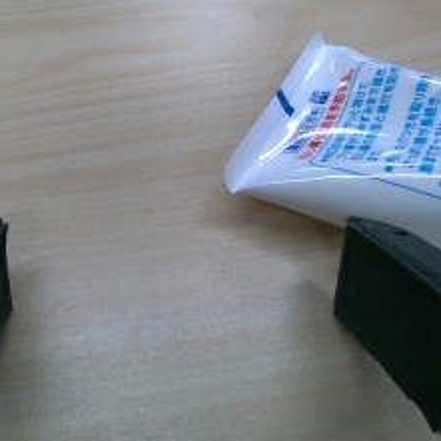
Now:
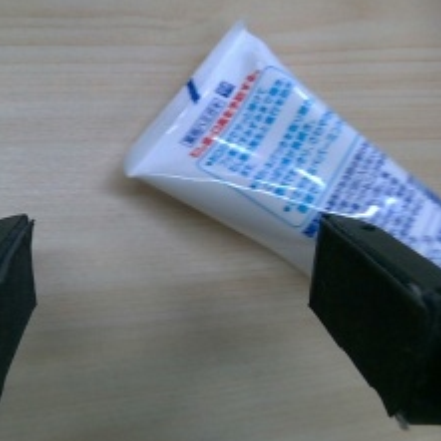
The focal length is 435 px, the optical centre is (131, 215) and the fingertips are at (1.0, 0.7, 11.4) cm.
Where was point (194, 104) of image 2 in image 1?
[289, 116]
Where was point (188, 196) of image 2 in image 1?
[307, 200]
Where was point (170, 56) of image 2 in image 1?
[251, 90]
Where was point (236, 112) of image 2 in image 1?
[340, 113]
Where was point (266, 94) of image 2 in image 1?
[369, 87]
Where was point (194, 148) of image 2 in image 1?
[302, 152]
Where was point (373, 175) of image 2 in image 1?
out of view
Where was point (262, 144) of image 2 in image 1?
[383, 132]
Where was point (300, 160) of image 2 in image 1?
[439, 134]
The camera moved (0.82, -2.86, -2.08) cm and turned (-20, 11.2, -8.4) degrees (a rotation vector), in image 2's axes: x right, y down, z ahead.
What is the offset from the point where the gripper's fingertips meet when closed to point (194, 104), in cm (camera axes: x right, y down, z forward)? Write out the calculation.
In image 1: (289, 116)
Lens distortion: small
Without the rotation = (289, 116) rotated by (20, -11.2, 8.4) degrees = (238, -32)
Parallax in y = -32 - 104 = -136 px
Pixels from centre = -32 - 215 = -247 px
Depth = (focal length × move down - pixels from centre × move ahead) / parallax = (435 × (-2.86) - (-247) × (-2.08)) / (-136) = (-1244.1 - 513.76) / (-136) = -1757.86 / (-136) = 12.9 cm
Right of the camera = (x - centre x) × depth / focal length = (194 - 131) × 12.9 / 435 = 1.9 cm
Down from the camera = (y - centre y) × depth / focal length = (104 - 215) × 12.9 / 435 = -3.3 cm
From the fingertips = (right, down, depth) - fingertips = (1.9, -3.3, 12.9) - (1.0, 0.7, 11.4) = (0.9, -4.0, 1.5) cm
If I closed now, would that point be between the fingertips? no
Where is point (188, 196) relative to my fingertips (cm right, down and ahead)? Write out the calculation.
In image 1: (307, 200)
Lens distortion: small
Without the rotation = (307, 200) rotated by (20, -11.2, 8.4) degrees = (233, 66)
Parallax in y = 66 - 196 = -130 px
Pixels from centre = 66 - 215 = -149 px
Depth = (focal length × move down - pixels from centre × move ahead) / parallax = (435 × (-2.86) - (-149) × (-2.08)) / (-130) = (-1244.1 - 309.92) / (-130) = -1554.02 / (-130) = 12.0 cm
Right of the camera = (x - centre x) × depth / focal length = (188 - 131) × 12.0 / 435 = 1.6 cm
Down from the camera = (y - centre y) × depth / focal length = (196 - 215) × 12.0 / 435 = -0.5 cm
From the fingertips = (right, down, depth) - fingertips = (1.6, -0.5, 12.0) - (1.0, 0.7, 11.4) = (0.6, -1.2, 0.6) cm
If I closed now, would that point be between the fingertips? maybe
